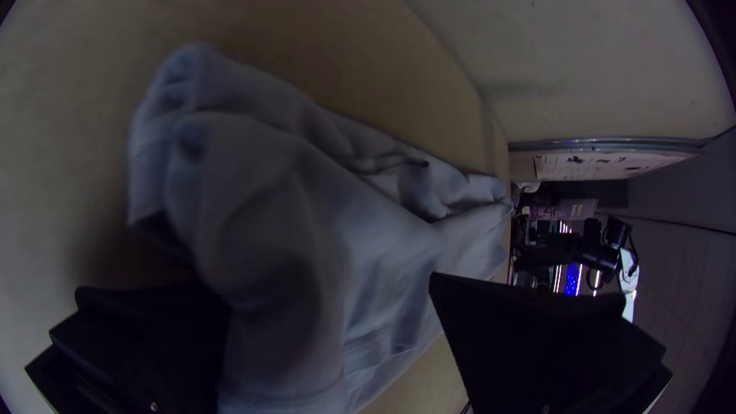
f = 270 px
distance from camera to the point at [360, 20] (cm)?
about 15.4 centimetres
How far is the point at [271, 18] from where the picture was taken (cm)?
about 10.2 centimetres
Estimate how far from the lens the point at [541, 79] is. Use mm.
about 372 millimetres
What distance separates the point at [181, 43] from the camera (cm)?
about 7.2 centimetres
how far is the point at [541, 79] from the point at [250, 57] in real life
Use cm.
about 53.5 centimetres
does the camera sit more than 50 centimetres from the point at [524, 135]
yes
